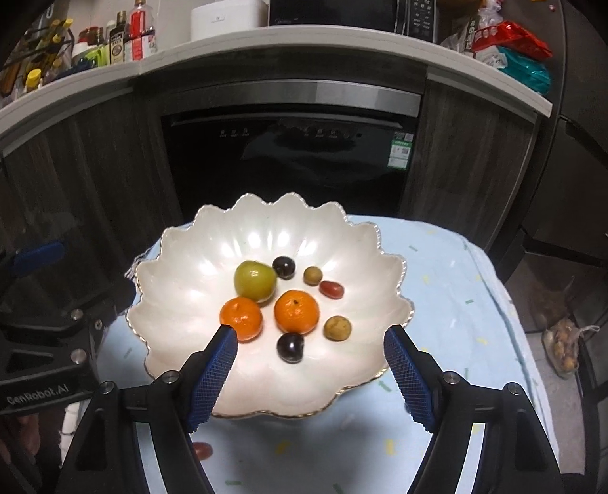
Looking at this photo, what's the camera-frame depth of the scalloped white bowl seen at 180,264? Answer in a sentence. Looking through the camera, the scalloped white bowl seen at 180,264 is about 27.1 cm away.
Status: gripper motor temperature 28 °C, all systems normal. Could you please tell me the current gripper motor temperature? The gripper motor temperature is 28 °C.
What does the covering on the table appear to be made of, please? It looks like fabric.
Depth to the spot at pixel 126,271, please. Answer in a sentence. From where the picture was taken, the spot at pixel 126,271 is about 47.1 cm away.
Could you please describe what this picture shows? A scalloped white bowl holding several fruits sits on a light blue cloth in a kitchen, with two black gripper fingers in the foreground and a counter and black built-in appliance behind.
